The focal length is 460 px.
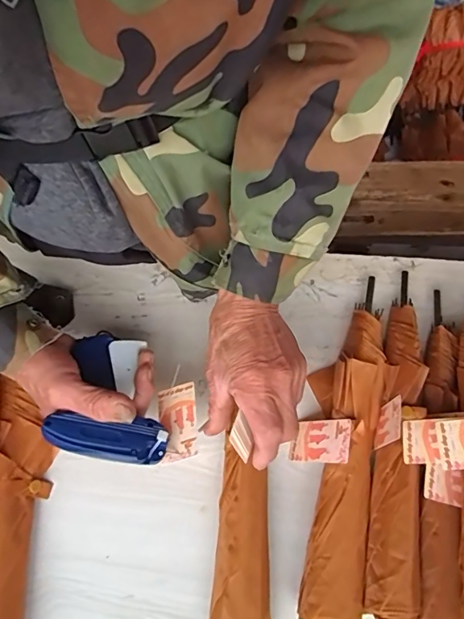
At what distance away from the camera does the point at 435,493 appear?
0.397m

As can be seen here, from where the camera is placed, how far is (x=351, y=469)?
411mm

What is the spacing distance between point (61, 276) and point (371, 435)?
0.399 m

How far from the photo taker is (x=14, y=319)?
0.427 meters

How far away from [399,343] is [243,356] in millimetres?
188

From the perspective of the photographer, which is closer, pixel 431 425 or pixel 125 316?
pixel 431 425

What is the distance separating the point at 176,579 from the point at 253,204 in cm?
34.7

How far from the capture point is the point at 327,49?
343 mm

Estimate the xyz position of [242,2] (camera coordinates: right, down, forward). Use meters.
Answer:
(0.005, -0.146, 0.229)

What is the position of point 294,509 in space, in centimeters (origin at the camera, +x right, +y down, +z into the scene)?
(6.1, 19.4, 43.7)

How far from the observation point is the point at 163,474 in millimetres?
465

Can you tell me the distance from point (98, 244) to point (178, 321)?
0.508 feet

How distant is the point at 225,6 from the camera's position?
22.8 cm

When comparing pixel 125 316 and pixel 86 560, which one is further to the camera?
pixel 125 316

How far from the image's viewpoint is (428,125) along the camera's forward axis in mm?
1486

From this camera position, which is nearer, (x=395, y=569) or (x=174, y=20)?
(x=174, y=20)

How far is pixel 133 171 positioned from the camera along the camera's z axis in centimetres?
38.4

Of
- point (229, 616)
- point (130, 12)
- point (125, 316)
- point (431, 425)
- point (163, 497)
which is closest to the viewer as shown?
point (130, 12)

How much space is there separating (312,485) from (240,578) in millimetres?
113

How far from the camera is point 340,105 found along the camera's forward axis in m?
0.367

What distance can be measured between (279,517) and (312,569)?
64 millimetres

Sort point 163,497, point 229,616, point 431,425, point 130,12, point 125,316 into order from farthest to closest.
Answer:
point 125,316, point 163,497, point 431,425, point 229,616, point 130,12

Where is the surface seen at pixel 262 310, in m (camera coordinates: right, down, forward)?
(0.027, 0.001, 0.407)
